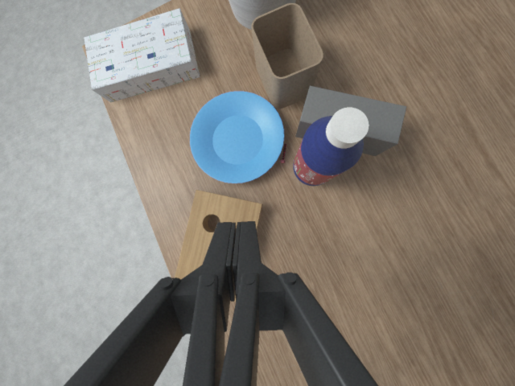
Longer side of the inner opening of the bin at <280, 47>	8.9 centimetres
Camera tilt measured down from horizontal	83°
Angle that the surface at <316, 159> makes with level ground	59°
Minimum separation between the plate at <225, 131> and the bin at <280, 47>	0.7 centimetres
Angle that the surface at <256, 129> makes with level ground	1°
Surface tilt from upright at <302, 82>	0°
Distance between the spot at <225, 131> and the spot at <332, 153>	19.0 centimetres
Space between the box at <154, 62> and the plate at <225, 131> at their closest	5.7 centimetres
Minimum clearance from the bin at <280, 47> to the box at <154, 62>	9.5 centimetres
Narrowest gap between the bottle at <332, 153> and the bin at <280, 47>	7.5 centimetres
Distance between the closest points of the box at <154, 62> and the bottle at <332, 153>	21.0 centimetres
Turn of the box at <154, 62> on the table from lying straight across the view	13°
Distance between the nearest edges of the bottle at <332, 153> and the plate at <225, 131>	2.3 centimetres
